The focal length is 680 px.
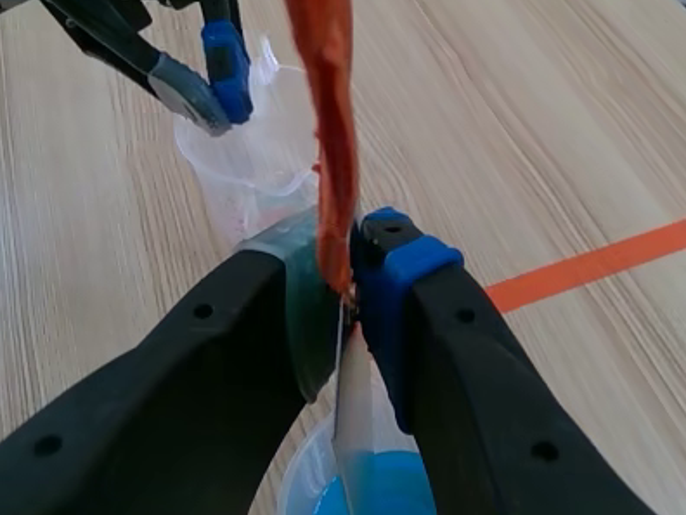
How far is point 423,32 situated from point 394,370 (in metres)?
0.484

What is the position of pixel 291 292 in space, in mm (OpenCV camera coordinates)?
(-8, 5, 106)

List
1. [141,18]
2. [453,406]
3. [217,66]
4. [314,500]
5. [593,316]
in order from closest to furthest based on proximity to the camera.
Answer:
[453,406]
[217,66]
[141,18]
[314,500]
[593,316]

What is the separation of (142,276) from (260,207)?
0.083 m

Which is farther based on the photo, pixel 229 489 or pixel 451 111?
pixel 451 111

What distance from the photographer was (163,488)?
79mm

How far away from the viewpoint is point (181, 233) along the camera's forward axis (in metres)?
0.444

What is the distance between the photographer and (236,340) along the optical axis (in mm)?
91

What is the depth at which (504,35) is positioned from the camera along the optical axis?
540mm

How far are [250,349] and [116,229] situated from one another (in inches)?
14.86

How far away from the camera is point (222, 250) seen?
1.430ft

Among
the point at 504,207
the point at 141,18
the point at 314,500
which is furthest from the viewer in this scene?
the point at 504,207

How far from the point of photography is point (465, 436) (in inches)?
2.93

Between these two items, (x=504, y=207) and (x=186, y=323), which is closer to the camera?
(x=186, y=323)

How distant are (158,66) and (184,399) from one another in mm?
171

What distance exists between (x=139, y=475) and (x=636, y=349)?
36.3cm

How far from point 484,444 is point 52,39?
58.0 cm

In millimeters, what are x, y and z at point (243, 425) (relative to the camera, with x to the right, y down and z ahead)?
(-13, 23, 97)

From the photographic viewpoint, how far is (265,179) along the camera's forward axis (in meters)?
0.463

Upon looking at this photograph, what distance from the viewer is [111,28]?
239 mm

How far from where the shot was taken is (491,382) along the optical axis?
7.5 cm

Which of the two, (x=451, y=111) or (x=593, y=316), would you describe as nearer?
(x=593, y=316)

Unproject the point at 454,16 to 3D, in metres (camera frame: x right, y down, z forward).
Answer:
(0.094, -0.203, 0.555)
